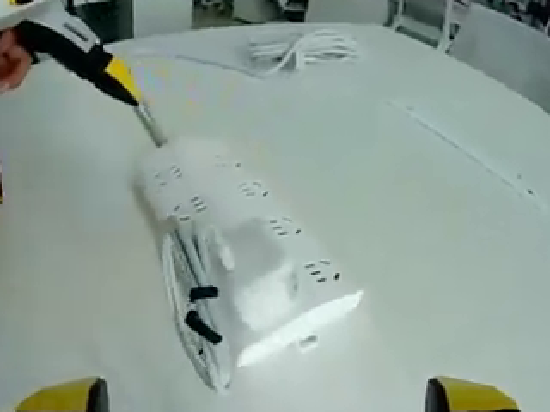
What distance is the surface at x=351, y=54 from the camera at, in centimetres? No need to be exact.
about 66 centimetres

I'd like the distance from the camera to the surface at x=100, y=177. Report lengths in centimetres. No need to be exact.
about 32 centimetres

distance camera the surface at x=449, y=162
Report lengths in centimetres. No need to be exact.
about 43 centimetres

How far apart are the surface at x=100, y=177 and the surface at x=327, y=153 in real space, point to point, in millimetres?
about 237 millimetres

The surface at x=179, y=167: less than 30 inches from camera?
yes

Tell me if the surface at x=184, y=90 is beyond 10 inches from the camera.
yes

